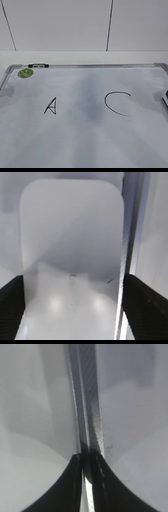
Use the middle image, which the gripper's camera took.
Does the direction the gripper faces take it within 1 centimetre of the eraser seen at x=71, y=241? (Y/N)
N.

